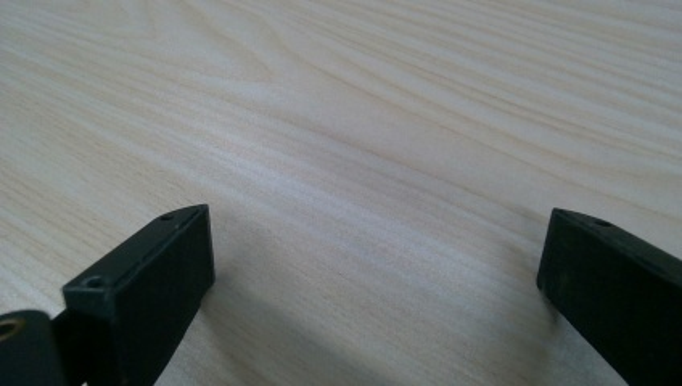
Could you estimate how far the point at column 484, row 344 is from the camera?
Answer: 9.0 cm
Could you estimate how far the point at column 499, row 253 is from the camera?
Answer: 10.1 cm
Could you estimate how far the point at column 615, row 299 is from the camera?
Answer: 6.4 cm
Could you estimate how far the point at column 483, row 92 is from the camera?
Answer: 13.0 cm
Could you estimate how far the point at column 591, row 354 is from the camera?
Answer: 8.9 cm
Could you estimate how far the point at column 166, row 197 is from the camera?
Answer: 11.0 cm
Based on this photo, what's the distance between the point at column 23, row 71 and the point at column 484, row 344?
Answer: 18.7 cm
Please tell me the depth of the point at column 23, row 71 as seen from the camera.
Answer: 13.5 cm
